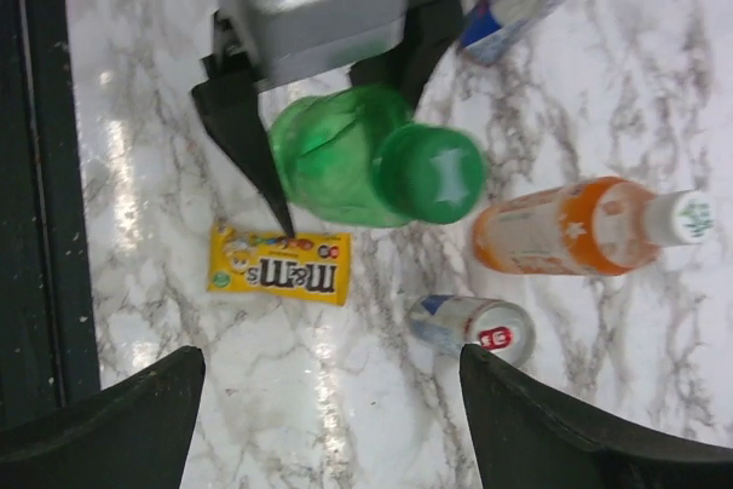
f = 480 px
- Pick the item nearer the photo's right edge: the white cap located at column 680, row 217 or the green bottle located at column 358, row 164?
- the white cap
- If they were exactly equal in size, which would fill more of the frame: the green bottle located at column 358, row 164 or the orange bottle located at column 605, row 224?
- the green bottle
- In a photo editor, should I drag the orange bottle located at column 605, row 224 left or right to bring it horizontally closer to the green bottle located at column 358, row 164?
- left
